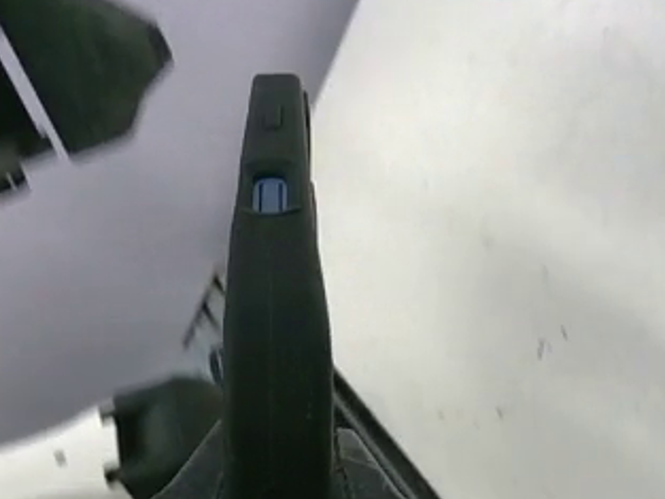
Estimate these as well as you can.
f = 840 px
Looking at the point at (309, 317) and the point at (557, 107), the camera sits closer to the point at (309, 317).
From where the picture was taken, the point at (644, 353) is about 0.39 m away.
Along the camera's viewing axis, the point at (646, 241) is 0.41 m out.
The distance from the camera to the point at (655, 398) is 0.38 m.
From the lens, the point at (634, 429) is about 0.38 m away.
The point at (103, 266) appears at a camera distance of 0.77 m.
